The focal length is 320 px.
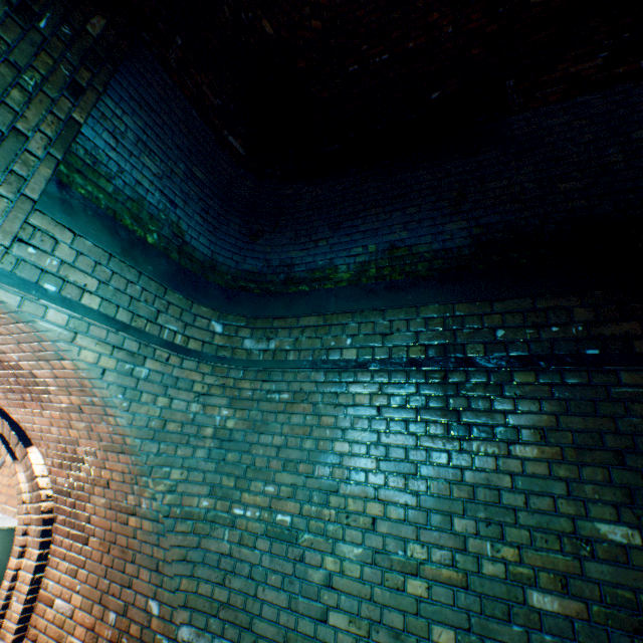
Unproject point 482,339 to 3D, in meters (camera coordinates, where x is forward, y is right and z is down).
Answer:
(2.38, 1.19, 0.13)

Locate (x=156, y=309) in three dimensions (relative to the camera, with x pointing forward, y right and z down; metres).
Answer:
(2.82, -1.45, -0.10)

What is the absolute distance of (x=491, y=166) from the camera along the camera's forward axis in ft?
9.65

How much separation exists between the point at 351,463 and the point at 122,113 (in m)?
3.36

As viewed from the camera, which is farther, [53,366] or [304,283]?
[304,283]

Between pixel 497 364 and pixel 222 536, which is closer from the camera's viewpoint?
pixel 497 364

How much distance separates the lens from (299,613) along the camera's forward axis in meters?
2.15

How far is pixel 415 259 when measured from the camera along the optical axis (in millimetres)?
2891

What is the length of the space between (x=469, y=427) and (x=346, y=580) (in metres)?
1.30

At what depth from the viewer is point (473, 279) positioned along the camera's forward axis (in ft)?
8.42

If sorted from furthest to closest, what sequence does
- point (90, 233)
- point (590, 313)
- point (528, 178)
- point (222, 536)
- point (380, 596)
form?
point (528, 178) > point (222, 536) > point (90, 233) > point (590, 313) > point (380, 596)

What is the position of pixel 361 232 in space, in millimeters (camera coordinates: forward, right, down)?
(3279, 405, -907)

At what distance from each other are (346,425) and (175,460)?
1494 millimetres

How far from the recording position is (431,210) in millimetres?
3027

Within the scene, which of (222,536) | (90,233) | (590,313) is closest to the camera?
(590,313)

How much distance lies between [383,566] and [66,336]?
2.60 meters

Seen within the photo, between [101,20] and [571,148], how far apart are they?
384cm

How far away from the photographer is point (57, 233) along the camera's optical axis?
2180 mm

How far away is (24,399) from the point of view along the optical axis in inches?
120

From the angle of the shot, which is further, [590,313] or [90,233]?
[90,233]

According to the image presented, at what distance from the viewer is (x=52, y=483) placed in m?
3.27

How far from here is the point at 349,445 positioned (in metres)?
2.47

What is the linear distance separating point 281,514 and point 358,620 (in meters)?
0.80
